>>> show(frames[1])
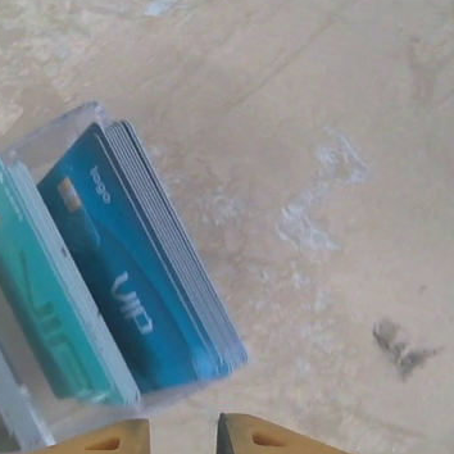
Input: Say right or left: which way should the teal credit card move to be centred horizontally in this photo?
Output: right
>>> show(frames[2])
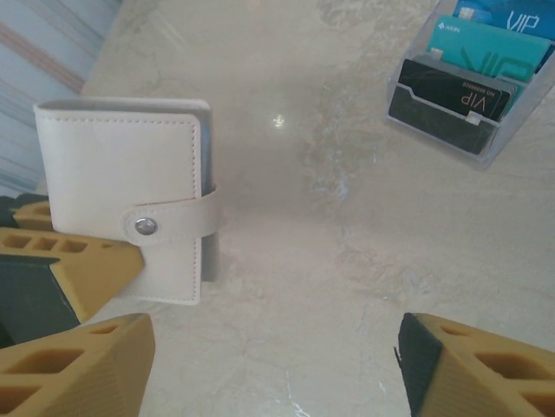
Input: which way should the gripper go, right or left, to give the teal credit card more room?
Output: left
